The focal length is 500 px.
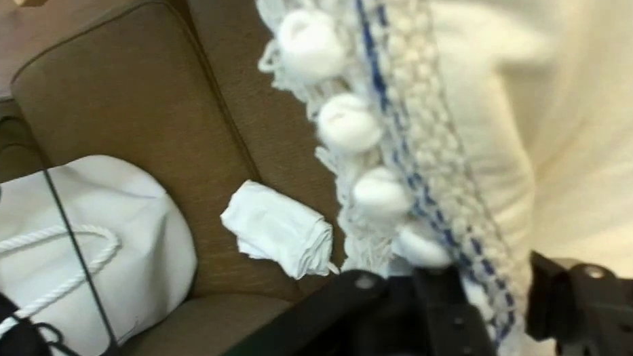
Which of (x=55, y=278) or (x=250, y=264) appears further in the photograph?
(x=250, y=264)

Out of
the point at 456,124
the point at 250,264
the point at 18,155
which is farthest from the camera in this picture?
the point at 18,155

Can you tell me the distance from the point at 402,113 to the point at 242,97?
31.39 inches

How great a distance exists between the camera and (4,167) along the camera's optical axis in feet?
3.886

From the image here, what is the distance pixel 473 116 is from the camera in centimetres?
11.0

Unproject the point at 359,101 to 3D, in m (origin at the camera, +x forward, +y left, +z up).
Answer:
(0.115, -0.010, 0.018)

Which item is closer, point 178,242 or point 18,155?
point 178,242

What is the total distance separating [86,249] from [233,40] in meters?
0.428

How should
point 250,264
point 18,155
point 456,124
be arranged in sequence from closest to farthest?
point 456,124 → point 250,264 → point 18,155

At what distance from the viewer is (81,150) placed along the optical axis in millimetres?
1151

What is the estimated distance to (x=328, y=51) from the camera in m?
0.110

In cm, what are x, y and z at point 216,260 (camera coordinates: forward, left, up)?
(105.5, 20.6, -17.2)

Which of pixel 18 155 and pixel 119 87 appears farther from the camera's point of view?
pixel 18 155

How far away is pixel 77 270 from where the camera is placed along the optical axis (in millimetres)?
846

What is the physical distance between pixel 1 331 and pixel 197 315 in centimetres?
36.7

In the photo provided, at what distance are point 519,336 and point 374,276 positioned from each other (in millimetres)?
42

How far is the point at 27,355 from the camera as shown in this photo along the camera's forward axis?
75.0 centimetres

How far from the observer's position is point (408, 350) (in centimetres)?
12.1

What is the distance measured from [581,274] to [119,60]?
101.0 cm

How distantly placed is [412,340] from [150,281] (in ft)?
3.036

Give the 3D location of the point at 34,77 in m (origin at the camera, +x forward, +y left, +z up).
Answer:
(1.140, 0.597, 0.213)

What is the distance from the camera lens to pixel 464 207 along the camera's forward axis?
0.116 m

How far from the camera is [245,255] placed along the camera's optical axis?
3.314 feet
